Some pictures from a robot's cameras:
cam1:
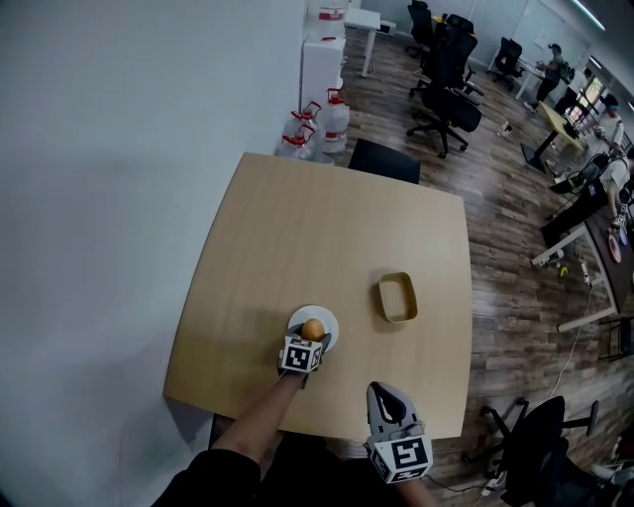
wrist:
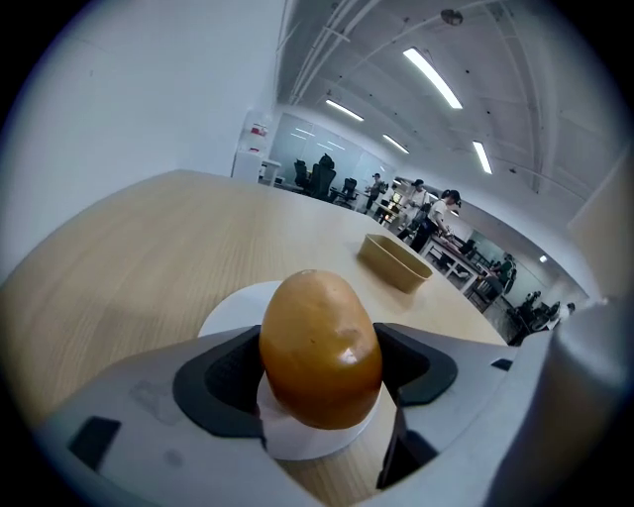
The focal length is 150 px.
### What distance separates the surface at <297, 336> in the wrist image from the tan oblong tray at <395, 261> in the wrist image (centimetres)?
23.9 cm

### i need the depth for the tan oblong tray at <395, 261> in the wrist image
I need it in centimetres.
24.9 cm

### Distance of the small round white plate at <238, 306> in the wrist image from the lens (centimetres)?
10.7 cm

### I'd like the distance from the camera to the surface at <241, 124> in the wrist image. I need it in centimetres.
106.3 cm

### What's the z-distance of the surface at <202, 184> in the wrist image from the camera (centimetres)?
36.6 cm

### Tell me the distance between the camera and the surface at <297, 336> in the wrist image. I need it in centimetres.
6.0 cm

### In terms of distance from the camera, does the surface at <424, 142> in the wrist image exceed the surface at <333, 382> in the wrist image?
Yes

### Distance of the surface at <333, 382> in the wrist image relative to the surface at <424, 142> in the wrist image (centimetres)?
629.5 cm

